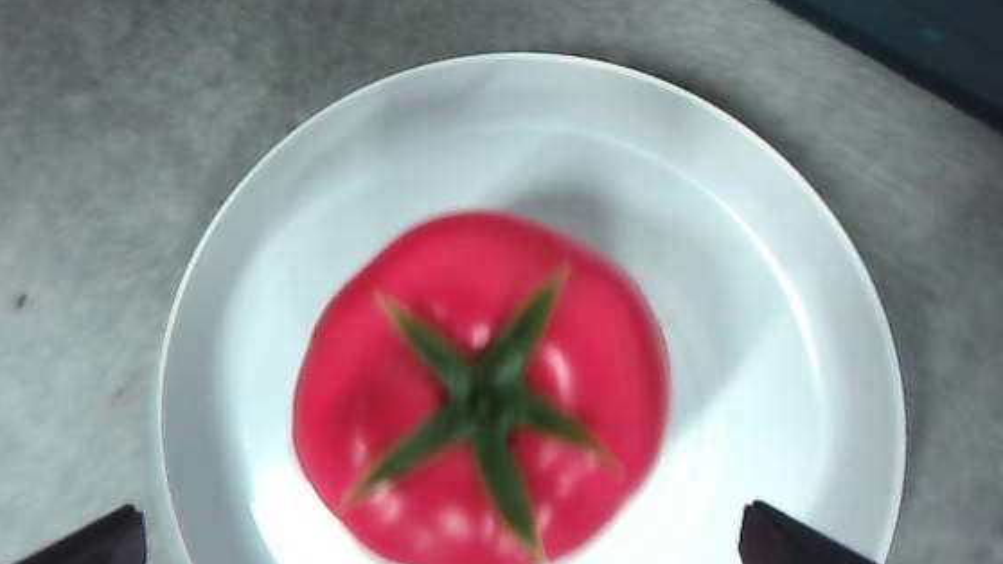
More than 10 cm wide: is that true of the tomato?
no

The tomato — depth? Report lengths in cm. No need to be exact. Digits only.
16

